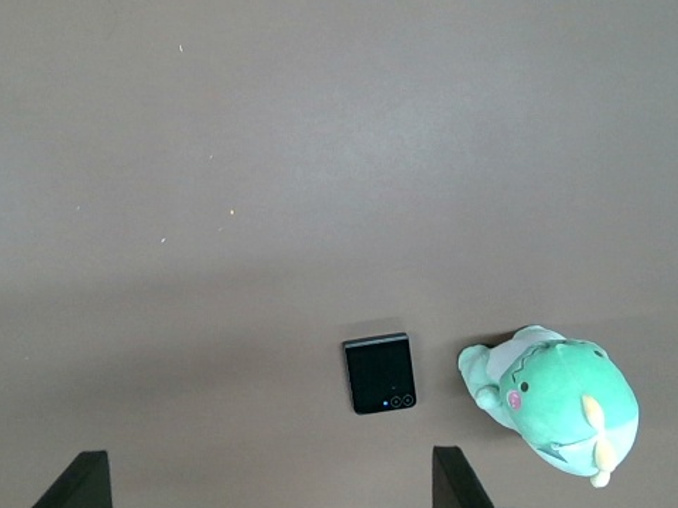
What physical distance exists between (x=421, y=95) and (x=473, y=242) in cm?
16.7

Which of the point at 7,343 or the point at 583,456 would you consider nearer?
the point at 583,456

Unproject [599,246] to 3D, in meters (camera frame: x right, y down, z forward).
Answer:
(0.282, -0.008, 0.610)

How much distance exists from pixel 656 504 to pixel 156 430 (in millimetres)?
582

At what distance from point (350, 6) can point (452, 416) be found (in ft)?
1.504

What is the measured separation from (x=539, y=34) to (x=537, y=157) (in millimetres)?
127

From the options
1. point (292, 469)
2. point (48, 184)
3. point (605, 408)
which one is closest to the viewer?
point (605, 408)

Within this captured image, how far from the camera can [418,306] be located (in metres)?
0.608

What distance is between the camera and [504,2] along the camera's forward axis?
57.6cm

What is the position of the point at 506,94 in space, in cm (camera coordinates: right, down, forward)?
(17.5, -16.8, 58.7)

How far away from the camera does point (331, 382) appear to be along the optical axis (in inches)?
24.12

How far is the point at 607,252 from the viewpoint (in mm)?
611

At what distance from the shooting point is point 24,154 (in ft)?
1.859

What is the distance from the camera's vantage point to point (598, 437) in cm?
43.6

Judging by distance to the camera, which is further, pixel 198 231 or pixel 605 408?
pixel 198 231

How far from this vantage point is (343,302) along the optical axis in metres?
0.603

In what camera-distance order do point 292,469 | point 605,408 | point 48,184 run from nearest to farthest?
point 605,408 → point 48,184 → point 292,469

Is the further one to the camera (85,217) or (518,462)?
(518,462)

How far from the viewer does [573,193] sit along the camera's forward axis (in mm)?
602

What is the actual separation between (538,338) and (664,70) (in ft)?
1.038

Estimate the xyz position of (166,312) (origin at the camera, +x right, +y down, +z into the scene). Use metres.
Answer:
(-0.191, 0.064, 0.593)

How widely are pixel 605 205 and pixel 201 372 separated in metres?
0.477

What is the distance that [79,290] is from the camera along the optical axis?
0.586 meters
